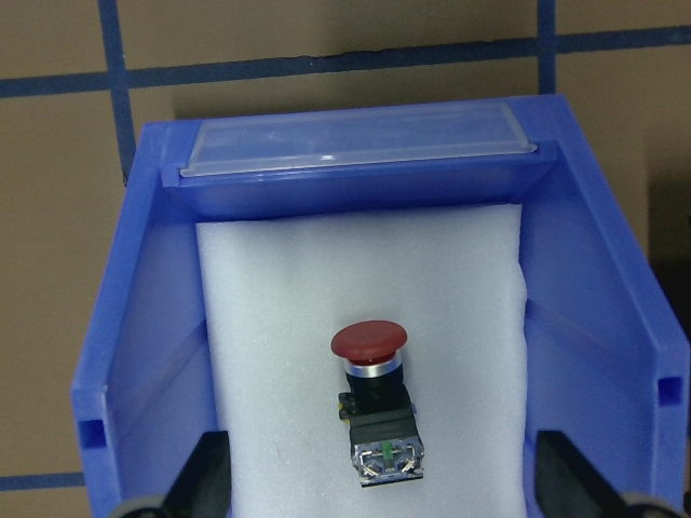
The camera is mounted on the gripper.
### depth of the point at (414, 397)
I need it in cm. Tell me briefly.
I'd estimate 27.0 cm.

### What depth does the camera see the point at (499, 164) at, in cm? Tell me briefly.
The camera is 22.3 cm from the point at (499, 164).

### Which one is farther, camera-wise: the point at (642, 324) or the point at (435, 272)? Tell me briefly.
I'd go with the point at (435, 272).

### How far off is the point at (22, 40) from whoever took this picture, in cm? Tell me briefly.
It's about 26.9 cm away.

